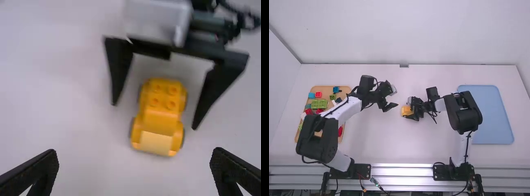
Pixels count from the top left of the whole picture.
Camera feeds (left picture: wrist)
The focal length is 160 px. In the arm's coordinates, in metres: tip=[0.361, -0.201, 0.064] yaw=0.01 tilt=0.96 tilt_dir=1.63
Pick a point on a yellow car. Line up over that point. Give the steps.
Yellow car: pixel (159, 118)
Spot straight below the gripper: (141, 172)
Offset right in the image ≈ 0.021 m
Offset up in the image ≈ 0.044 m
Image right, in the arm's axes = (cos(yaw), sin(yaw)) = (cos(0.01), sin(0.01)) = (1.000, 0.010)
Image up, in the arm's axes = (-sin(yaw), cos(yaw)) = (-0.010, 1.000)
Move = offset right × image right + offset up × image up = 0.021 × (1.000, 0.010) + 0.044 × (-0.010, 1.000) = (0.021, 0.044) m
New position = tip + move = (0.361, -0.201) + (0.021, 0.044) = (0.382, -0.157) m
Distance to move = √(0.021² + 0.044²) = 0.049 m
Lined up to begin with (within 0.02 m)? 0.049 ≥ 0.02, so no
